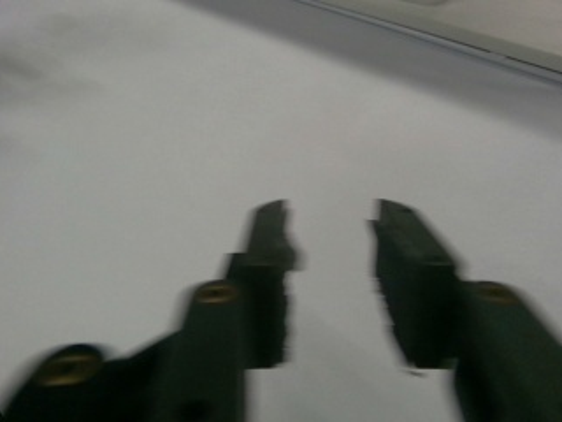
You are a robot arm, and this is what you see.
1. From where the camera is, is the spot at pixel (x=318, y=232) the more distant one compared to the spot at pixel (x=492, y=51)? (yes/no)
no
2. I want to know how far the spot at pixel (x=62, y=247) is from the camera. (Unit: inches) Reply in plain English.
Estimated at 8.3 in.
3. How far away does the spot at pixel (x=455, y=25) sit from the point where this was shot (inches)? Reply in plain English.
It's about 9.1 in away.
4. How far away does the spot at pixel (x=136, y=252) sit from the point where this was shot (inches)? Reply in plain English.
The camera is 7.8 in from the spot at pixel (x=136, y=252).
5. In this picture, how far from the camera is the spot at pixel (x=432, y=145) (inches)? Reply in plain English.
The depth is 7.8 in.
